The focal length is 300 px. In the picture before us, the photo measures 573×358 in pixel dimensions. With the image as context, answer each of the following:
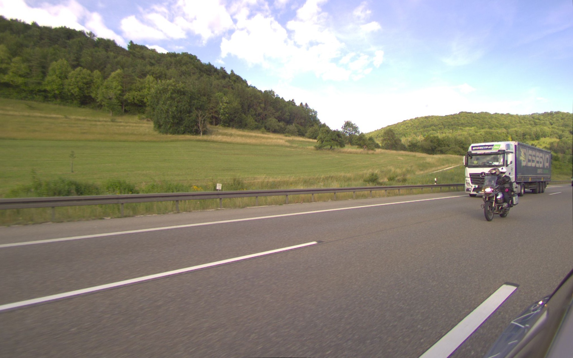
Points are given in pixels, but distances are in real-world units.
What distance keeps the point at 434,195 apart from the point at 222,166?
33156 millimetres

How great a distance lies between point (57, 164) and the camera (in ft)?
127

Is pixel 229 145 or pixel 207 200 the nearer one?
pixel 207 200

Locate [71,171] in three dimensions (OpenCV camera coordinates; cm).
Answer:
(-2375, -43, 3339)

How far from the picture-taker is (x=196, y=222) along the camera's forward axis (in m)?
9.32

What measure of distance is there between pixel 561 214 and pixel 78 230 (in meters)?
16.7

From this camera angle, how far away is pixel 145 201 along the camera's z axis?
36.7ft

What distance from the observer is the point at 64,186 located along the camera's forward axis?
13355 mm

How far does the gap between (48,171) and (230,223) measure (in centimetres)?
3495

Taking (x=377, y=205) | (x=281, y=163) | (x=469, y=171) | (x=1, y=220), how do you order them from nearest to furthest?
(x=1, y=220)
(x=377, y=205)
(x=469, y=171)
(x=281, y=163)

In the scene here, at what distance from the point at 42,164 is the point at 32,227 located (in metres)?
38.3

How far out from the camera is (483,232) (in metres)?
7.68

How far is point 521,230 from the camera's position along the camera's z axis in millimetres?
7995

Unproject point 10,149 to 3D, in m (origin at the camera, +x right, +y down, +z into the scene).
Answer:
(-44.02, -3.98, 47.86)

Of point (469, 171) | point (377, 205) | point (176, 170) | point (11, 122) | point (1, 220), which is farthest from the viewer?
point (11, 122)

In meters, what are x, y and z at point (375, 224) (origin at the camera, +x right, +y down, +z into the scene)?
(2.81, 1.41, 8.95)

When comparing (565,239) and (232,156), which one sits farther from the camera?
(232,156)

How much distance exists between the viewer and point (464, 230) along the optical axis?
809 cm

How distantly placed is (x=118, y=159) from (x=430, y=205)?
4514 cm

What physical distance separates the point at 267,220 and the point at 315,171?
139ft

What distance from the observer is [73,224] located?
8852mm

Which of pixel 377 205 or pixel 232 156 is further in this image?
pixel 232 156

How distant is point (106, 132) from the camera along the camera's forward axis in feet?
247
